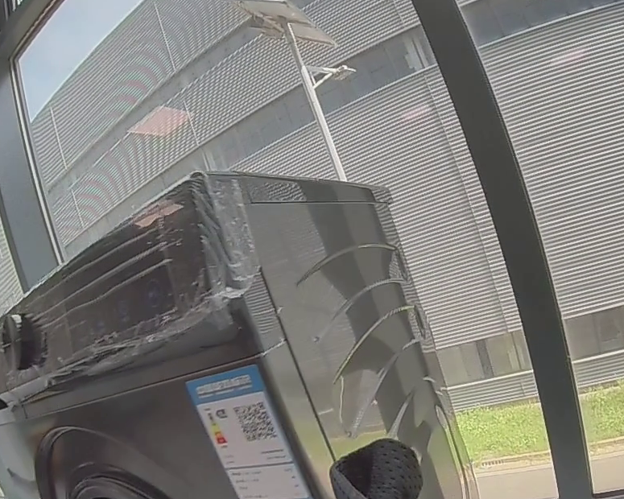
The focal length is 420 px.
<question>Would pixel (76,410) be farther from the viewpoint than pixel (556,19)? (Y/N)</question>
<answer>N</answer>
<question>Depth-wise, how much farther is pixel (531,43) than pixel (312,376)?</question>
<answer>About 418 millimetres</answer>
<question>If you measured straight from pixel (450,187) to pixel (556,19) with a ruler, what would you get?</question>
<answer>About 385 millimetres</answer>
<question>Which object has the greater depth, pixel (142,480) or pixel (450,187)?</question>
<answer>Pixel (450,187)</answer>
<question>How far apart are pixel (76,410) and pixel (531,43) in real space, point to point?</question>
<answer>About 909 millimetres</answer>
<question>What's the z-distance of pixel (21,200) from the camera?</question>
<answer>About 1406 millimetres</answer>
